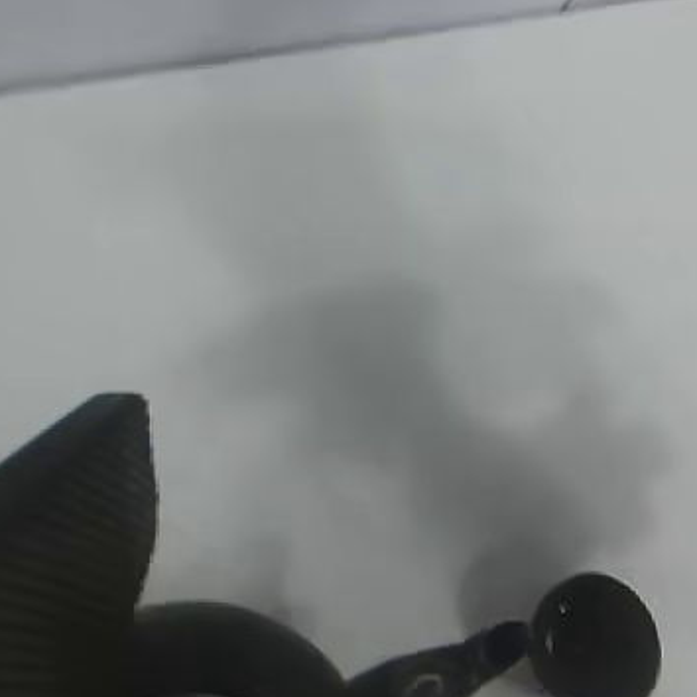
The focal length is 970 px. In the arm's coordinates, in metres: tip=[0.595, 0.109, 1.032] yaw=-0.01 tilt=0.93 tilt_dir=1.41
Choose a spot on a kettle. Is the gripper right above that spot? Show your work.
Kettle: at (213, 662)
Where the gripper would land: (279, 673)
Offset right in the image: about -0.021 m
Offset up in the image: about 0.002 m
Image right, in the arm's axes = (cos(yaw), sin(yaw)) = (cos(-0.01), sin(-0.01)) = (1.000, -0.010)
Image up, in the arm's axes = (-sin(yaw), cos(yaw)) = (0.010, 1.000)
Move = offset right * image right + offset up * image up = -0.021 * (1.000, -0.010) + 0.002 * (0.010, 1.000) = (-0.021, 0.002) m
Target = tip + move = (0.595, 0.109) + (-0.021, 0.002) = (0.574, 0.111) m
Length of the move = sqrt((-0.021)^2 + 0.002^2) = 0.021 m
Lined up (within 0.02 m)? 0.021 >= 0.02, so no
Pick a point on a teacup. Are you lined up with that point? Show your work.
Teacup: at (597, 642)
Where the gripper would land: (279, 673)
Offset right in the image: about 0.132 m
Offset up in the image: about 0.021 m
Image right, in the arm's axes = (cos(yaw), sin(yaw)) = (cos(-0.01), sin(-0.01)) = (1.000, -0.010)
Image up, in the arm's axes = (-sin(yaw), cos(yaw)) = (0.010, 1.000)
Move = offset right * image right + offset up * image up = 0.132 * (1.000, -0.010) + 0.021 * (0.010, 1.000) = (0.132, 0.020) m
Target = tip + move = (0.595, 0.109) + (0.132, 0.020) = (0.727, 0.129) m
Length of the move = sqrt(0.132^2 + 0.020^2) = 0.134 m
Lined up (within 0.02 m)? 0.134 >= 0.02, so no
